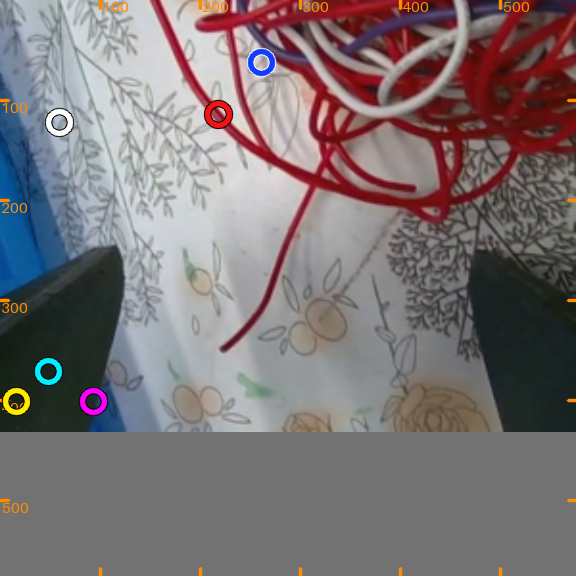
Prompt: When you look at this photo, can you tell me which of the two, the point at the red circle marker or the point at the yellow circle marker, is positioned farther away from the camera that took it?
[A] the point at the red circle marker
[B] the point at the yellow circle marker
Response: A

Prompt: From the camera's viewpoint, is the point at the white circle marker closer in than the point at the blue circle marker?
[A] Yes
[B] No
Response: B

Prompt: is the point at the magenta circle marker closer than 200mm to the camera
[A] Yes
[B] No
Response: A

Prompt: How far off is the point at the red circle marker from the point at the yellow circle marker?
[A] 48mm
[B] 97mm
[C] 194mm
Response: B

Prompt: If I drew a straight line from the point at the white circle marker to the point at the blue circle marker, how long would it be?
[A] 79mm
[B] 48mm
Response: A

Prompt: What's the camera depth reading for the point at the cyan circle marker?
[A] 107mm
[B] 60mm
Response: A

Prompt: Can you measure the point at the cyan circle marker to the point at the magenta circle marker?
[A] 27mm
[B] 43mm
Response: A

